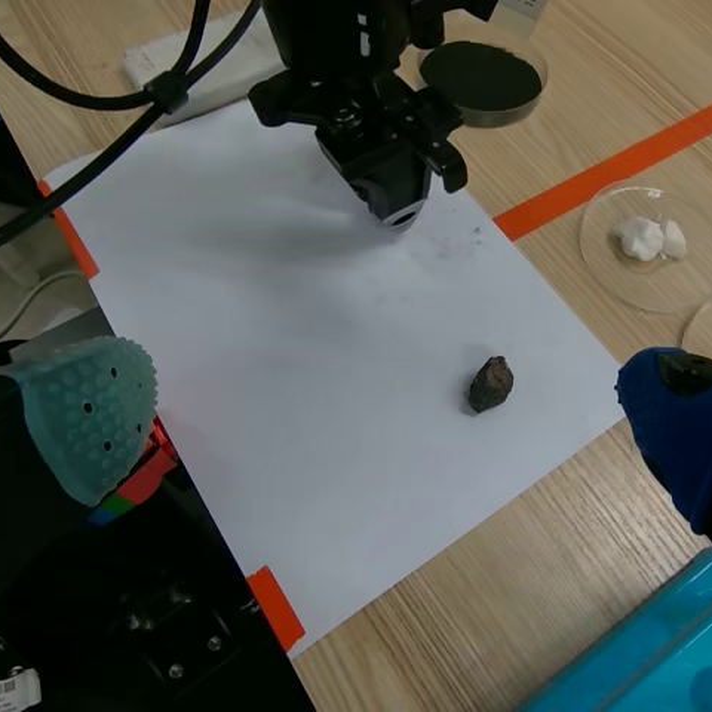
Measured across, the white paper at column 318, row 340 comes to 21.1 centimetres.
